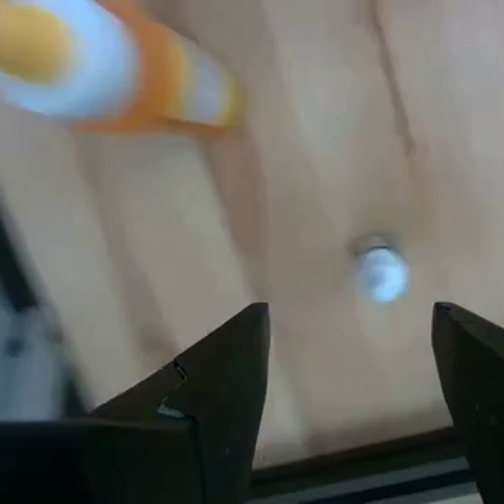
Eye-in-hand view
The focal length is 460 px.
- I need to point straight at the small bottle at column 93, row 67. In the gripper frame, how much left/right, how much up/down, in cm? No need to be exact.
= left 6; up 6
